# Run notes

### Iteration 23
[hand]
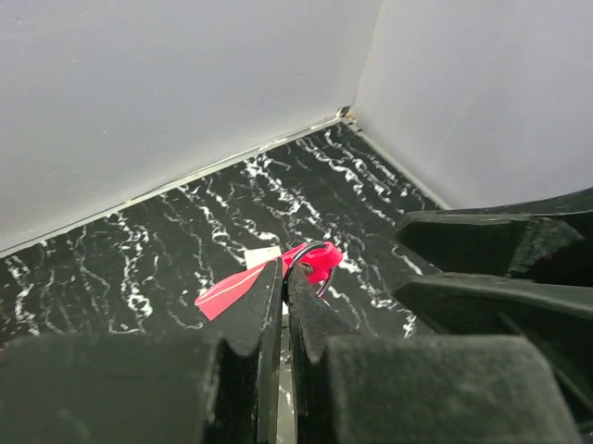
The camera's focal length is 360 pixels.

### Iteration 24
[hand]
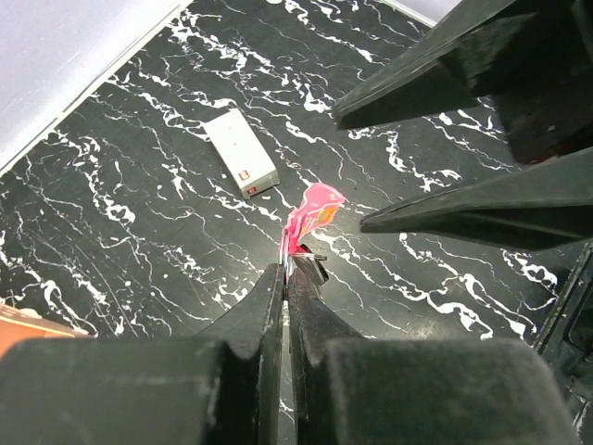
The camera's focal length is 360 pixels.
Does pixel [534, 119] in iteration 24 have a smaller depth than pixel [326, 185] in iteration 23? yes
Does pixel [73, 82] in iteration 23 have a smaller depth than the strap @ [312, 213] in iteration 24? no
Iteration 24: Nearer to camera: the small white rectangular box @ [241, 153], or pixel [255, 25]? small white rectangular box @ [241, 153]
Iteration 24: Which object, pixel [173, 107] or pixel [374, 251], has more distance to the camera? pixel [173, 107]
